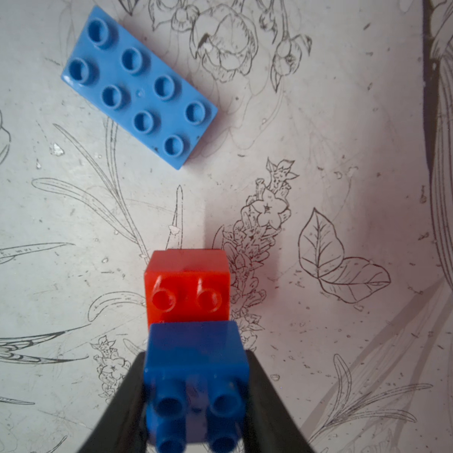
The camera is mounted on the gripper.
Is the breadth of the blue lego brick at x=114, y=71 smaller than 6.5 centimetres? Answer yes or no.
yes
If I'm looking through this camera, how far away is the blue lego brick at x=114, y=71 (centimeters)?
About 11.0 centimetres from the camera.
